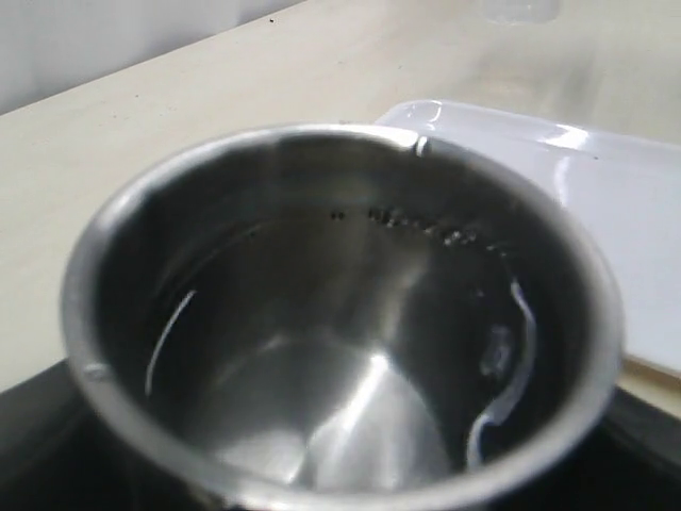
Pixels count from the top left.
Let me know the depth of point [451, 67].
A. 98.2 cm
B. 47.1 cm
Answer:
B
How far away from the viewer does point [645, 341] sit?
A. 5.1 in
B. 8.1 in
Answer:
B
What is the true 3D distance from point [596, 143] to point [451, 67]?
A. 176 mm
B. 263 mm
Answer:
A
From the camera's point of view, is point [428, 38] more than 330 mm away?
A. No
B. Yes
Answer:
B
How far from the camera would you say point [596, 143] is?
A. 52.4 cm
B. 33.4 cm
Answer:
B
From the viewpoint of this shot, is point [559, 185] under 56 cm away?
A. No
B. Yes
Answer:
B
